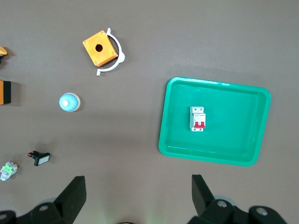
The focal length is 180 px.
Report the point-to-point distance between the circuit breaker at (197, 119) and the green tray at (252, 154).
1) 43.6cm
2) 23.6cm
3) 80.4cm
2
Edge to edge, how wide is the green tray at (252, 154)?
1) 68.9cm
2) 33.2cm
2
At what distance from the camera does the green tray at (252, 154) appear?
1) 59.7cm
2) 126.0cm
1
